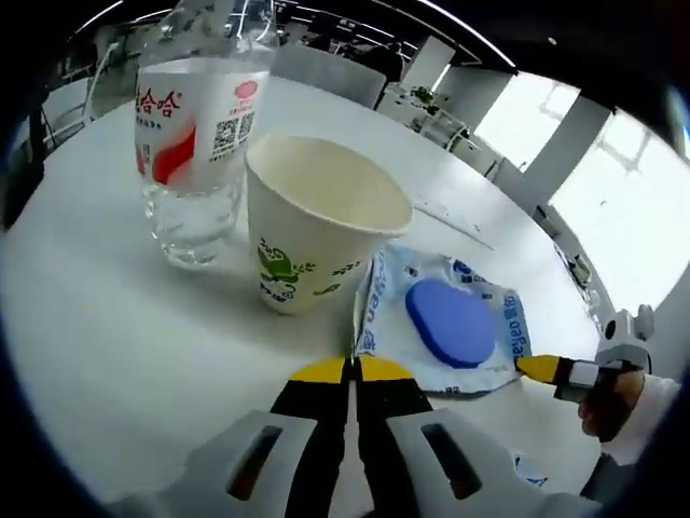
- What is the distance between the camera and the point at (226, 243)?
- 0.140 m
- For this image, determine the depth of the point at (453, 250).
- 0.262 m
- Quick check: how far is the point at (176, 196) from the point at (498, 327)?
- 0.273 m
- camera to the point at (237, 267) distance pls
- 0.133 m
- Between the point at (498, 327) and the point at (395, 212), which is at greater depth?
- The point at (498, 327)
- How far apart, point to point, are the point at (453, 250) and the point at (237, 267)?
- 0.237 m
